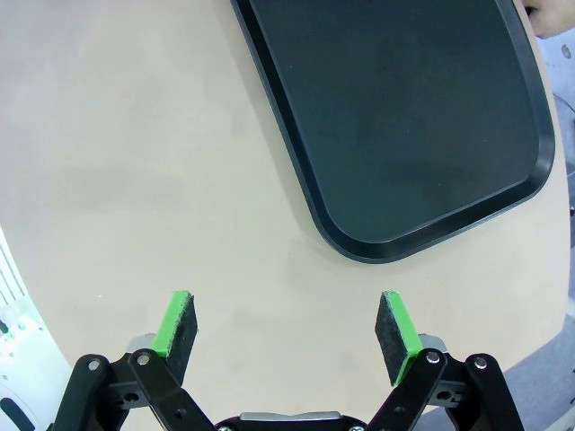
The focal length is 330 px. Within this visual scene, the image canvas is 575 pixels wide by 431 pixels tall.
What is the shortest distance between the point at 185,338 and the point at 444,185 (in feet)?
0.78

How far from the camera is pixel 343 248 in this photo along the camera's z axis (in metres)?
0.25

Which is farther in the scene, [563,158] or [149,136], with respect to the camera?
[563,158]

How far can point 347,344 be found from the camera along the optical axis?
0.951 feet

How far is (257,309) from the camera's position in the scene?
275mm

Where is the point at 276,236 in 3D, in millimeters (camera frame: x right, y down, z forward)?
(-10, 10, 262)

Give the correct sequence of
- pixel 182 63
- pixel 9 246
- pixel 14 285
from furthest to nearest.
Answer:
1. pixel 14 285
2. pixel 9 246
3. pixel 182 63

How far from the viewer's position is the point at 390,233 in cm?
26.4

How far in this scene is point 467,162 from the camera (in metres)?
0.25

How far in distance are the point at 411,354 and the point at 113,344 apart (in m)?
0.29

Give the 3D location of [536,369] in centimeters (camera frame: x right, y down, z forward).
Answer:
(141.8, 83.3, 132.6)

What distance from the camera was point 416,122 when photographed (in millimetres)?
244

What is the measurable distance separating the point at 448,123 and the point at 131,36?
27.7 centimetres

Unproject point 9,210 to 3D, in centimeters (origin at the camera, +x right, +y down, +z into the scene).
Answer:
(-28.1, -1.3, 23.9)

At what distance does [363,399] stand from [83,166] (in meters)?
0.36

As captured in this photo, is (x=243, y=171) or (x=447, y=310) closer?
(x=243, y=171)

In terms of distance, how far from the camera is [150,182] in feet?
0.80

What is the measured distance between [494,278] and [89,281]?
400 millimetres

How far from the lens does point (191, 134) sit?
23.9 cm

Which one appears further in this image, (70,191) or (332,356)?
(332,356)

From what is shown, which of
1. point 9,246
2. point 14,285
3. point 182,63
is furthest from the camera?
point 14,285

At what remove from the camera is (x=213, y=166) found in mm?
246

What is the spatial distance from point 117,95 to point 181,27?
0.251ft
